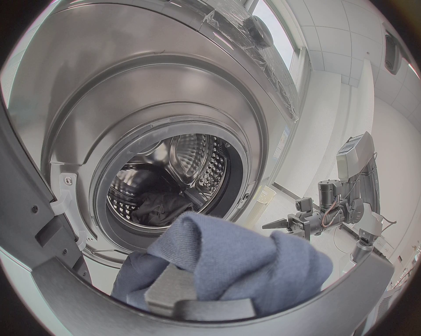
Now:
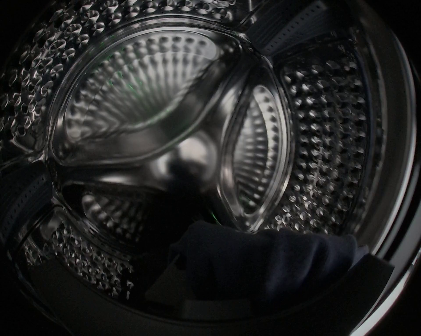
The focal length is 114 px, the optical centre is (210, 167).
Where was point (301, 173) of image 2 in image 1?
[213, 154]
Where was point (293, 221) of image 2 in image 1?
[209, 177]
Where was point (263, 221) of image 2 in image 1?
[195, 178]
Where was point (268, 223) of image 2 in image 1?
[198, 179]
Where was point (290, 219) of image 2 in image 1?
[207, 176]
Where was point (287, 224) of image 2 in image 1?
[206, 179]
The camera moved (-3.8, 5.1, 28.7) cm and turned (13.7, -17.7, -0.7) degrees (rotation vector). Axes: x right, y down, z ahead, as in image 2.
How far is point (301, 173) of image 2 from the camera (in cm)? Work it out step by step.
Same point in image 1: (213, 154)
Lens distortion: too large to triangulate
Depth by eye ≈ 22.8 cm
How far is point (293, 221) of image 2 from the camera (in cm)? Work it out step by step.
Same point in image 1: (209, 177)
Lens distortion: too large to triangulate
Depth by eye ≈ 21.4 cm
